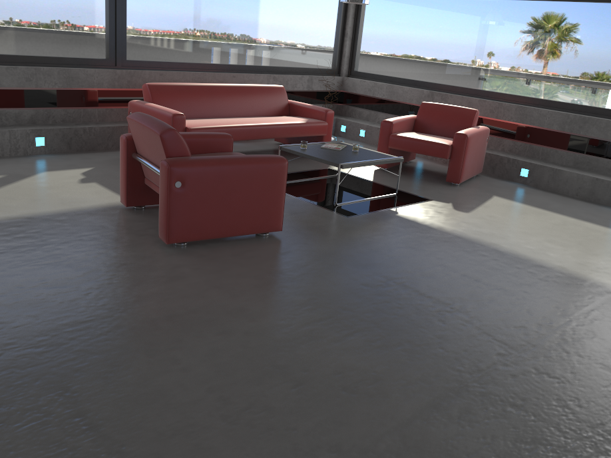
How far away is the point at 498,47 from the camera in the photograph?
848cm

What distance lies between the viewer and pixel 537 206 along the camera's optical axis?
6803 mm

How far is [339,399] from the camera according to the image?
2.82m

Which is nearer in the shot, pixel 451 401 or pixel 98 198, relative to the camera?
pixel 451 401

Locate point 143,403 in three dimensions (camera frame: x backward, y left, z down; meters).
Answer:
(-2.64, 0.73, 0.78)

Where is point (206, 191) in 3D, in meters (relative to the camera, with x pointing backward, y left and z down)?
(-4.43, 0.74, -0.28)

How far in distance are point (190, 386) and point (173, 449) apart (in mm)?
444

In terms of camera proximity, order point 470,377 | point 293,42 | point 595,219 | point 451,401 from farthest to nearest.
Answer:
1. point 293,42
2. point 595,219
3. point 470,377
4. point 451,401

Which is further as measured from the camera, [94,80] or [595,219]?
[94,80]

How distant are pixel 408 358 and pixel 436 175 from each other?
5015 millimetres

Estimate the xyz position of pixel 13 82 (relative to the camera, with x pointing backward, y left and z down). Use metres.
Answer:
(-6.75, 3.36, -1.68)

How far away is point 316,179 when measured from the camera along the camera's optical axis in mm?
7033

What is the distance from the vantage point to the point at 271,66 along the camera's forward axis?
30.8 feet

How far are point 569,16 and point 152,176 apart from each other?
596 centimetres

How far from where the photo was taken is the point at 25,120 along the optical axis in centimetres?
696

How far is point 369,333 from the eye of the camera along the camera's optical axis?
11.4ft

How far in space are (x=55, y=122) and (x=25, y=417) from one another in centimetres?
552

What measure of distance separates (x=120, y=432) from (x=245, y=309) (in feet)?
4.21

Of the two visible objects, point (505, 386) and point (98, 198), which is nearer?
point (505, 386)

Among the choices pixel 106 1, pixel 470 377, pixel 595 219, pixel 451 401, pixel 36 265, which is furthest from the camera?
pixel 106 1

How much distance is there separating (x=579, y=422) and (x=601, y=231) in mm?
3770

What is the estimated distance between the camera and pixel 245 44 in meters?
8.98

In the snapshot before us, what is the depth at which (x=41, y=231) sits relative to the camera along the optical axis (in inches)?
178
